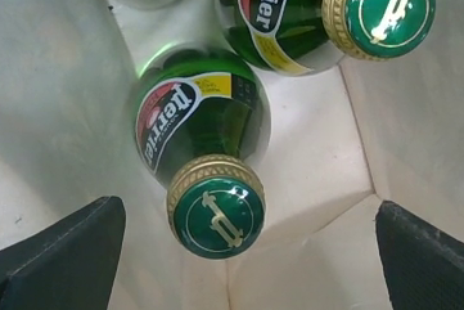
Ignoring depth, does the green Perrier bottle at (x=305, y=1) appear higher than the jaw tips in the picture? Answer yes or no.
Yes.
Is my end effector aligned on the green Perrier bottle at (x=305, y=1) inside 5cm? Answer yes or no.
yes
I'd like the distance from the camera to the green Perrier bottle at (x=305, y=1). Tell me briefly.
The distance from the camera to the green Perrier bottle at (x=305, y=1) is 17.0cm.
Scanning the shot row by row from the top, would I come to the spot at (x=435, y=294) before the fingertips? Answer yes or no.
No.
